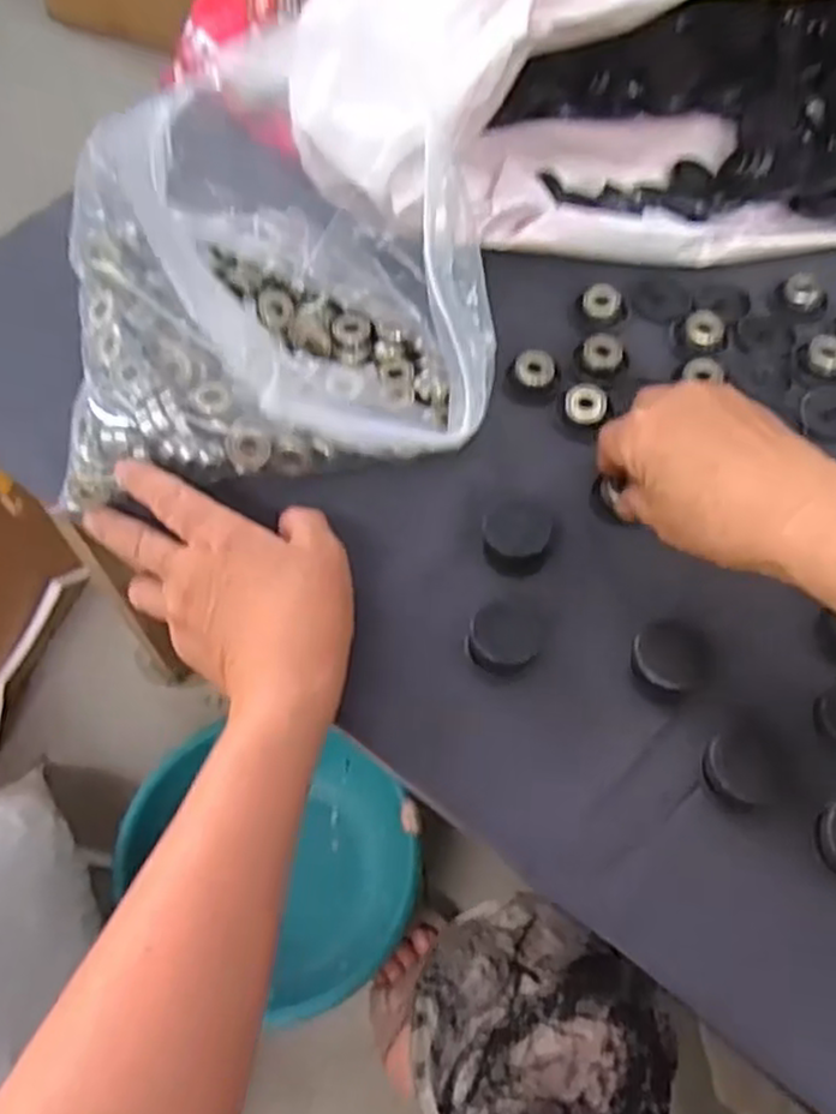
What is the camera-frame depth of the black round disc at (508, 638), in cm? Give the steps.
Edges: (466, 638), (542, 638)
Real span across the view ≈ 3.5 cm
Apparent span = 542 − 466 = 76 px
Focal length ≈ 860 px
Distance from the camera = focal length × real span ÷ apparent span = 860 × 3.5 ÷ 76 = 39.6 cm
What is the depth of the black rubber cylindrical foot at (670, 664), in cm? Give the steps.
Edges: (670, 620), (670, 698)
Real span across the view ≈ 3.6 cm
Apparent span = 698 − 620 = 78 px
Distance from the camera = focal length × real span ÷ apparent span = 860 × 3.6 ÷ 78 = 39.7 cm
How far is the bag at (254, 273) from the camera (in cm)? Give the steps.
Edges: (78, 300), (489, 300)
Real span across the view ≈ 20.7 cm
Apparent span = 489 − 78 = 411 px
Distance from the camera = focal length × real span ÷ apparent span = 860 × 20.7 ÷ 411 = 43.3 cm
